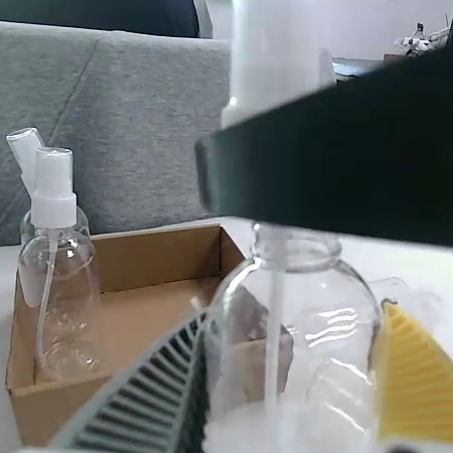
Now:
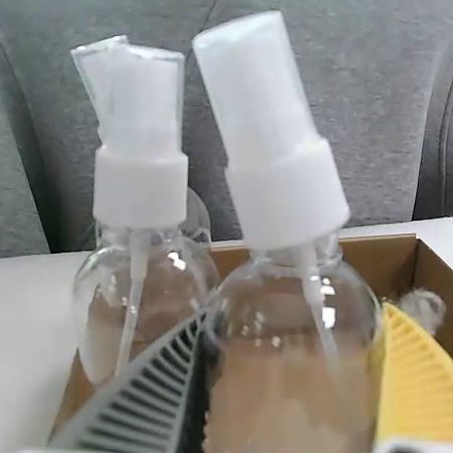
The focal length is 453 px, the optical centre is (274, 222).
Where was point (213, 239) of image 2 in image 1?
[92, 232]
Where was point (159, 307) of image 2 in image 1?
[64, 265]
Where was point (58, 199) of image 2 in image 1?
out of view
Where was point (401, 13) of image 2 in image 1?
[218, 78]
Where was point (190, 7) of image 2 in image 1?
[66, 72]
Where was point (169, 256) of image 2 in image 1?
[68, 241]
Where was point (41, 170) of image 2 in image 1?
out of view
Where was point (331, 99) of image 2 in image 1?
[174, 134]
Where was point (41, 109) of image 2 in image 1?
out of view
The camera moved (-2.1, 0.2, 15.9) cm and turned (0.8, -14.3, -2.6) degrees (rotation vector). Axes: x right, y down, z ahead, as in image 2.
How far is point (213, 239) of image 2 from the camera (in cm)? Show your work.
Match in image 1: (92, 232)
Lens distortion: small
Without the rotation = (92, 232) rotated by (-0.8, 14.3, 2.6) degrees = (213, 232)
Shift in y = 232 − 239 = -7 px, too small to triangulate
Estimated depth ≈ 34.7 cm
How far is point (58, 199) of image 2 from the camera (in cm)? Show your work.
Match in image 1: out of view, so can't triangulate
Estimated depth ≈ 35.6 cm
